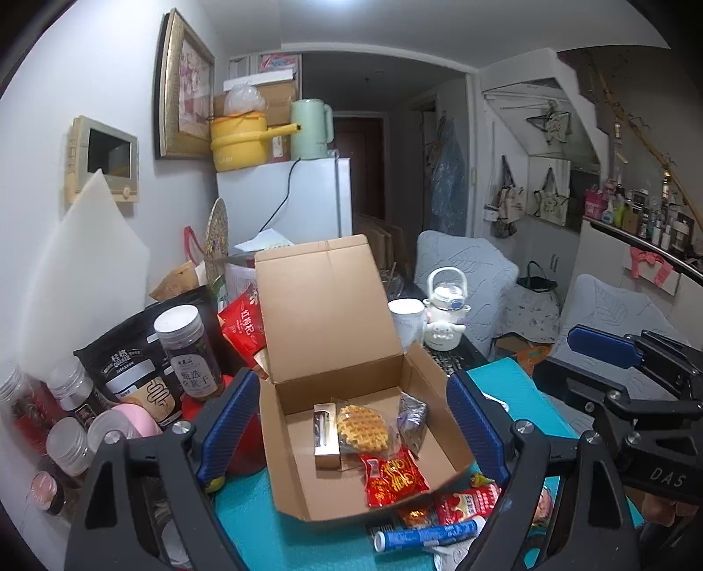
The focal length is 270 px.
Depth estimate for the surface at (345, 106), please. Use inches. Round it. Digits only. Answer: 115
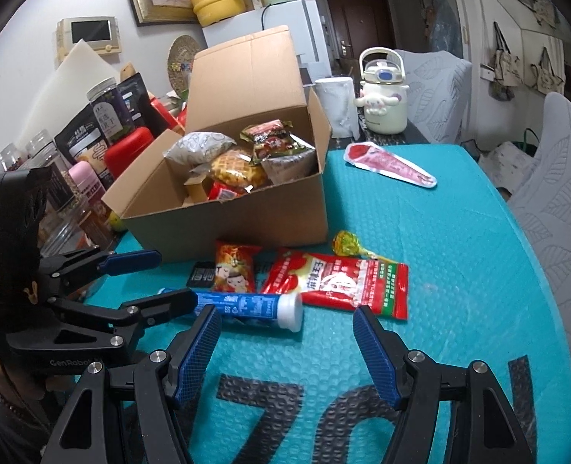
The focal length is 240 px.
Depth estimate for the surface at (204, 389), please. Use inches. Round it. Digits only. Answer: 6
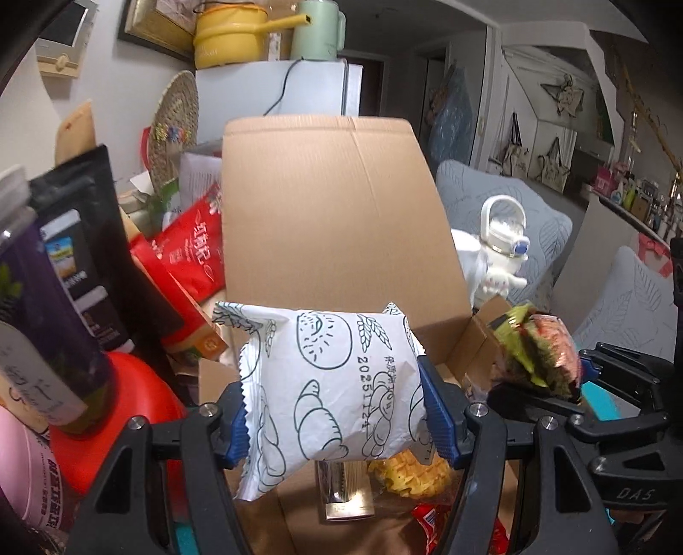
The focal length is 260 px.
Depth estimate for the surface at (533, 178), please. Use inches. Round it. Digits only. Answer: 64
